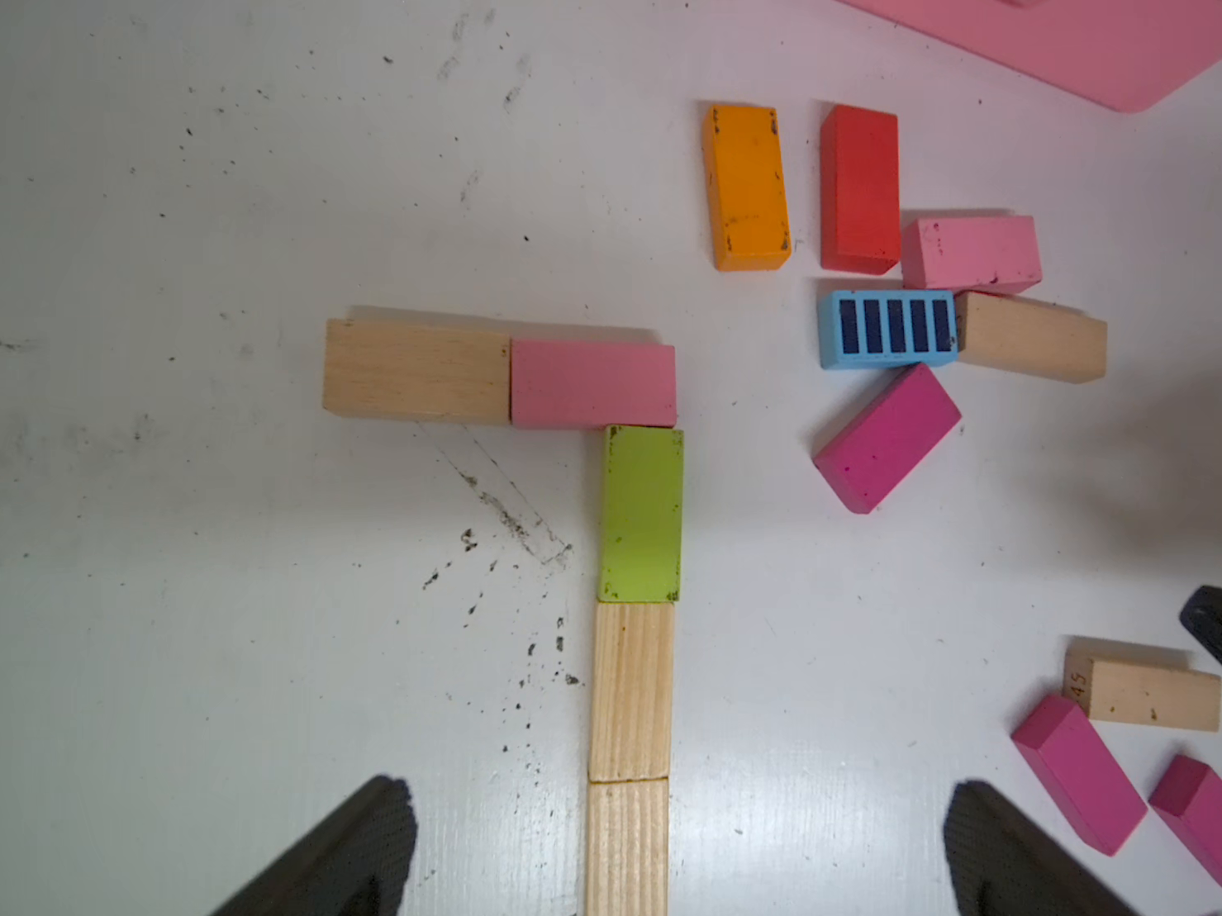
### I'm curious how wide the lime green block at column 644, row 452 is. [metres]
About 0.029 metres.

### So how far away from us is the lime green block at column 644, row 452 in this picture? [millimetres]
About 202 millimetres.

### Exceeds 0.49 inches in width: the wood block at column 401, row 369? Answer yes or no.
Yes.

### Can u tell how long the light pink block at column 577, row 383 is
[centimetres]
About 5.9 centimetres.

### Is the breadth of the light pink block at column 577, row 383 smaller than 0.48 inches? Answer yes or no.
No.

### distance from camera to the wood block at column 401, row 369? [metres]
About 0.187 metres.

